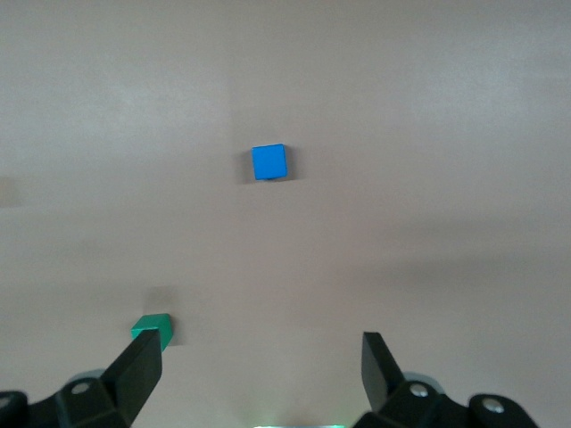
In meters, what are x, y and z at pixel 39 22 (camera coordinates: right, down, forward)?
(-0.386, -0.300, 0.533)

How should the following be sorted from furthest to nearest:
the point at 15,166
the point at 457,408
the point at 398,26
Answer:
the point at 15,166, the point at 398,26, the point at 457,408

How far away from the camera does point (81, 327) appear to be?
0.641 m

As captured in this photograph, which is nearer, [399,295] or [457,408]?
[457,408]

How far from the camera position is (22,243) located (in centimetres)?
60.9

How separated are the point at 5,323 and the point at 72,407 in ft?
2.401

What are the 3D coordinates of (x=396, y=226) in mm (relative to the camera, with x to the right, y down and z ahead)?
(186, 20, 590)

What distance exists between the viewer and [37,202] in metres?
0.593

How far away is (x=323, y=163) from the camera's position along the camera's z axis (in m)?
0.571

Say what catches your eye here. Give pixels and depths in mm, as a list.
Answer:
- robot bases [133, 379]: 122 mm

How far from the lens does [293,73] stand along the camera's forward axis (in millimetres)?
542

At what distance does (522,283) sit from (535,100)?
0.311m

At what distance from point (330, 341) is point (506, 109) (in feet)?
1.618

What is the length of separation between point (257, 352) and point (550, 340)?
540 mm

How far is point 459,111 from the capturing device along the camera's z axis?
55.0cm

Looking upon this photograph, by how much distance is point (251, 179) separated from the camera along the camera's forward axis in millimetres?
578

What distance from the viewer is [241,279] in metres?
0.615

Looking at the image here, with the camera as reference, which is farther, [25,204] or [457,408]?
[25,204]
